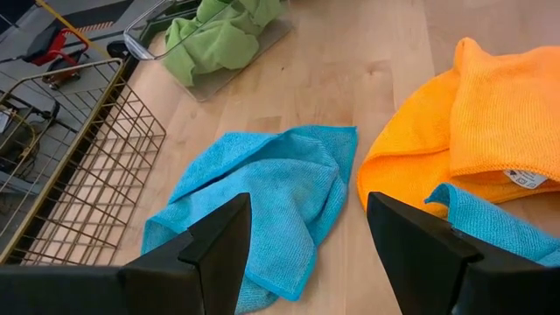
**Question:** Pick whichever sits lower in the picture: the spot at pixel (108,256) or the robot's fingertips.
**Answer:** the spot at pixel (108,256)

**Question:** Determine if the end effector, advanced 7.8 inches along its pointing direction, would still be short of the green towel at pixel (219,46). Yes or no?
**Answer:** yes

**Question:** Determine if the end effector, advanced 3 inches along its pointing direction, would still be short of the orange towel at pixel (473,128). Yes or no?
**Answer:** yes

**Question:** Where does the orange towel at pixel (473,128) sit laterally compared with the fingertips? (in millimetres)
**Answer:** 148 millimetres right

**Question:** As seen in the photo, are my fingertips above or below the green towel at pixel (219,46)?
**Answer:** below

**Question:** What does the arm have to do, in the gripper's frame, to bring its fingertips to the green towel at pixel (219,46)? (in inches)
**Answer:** 4 inches left, 3 inches up and 14 inches forward

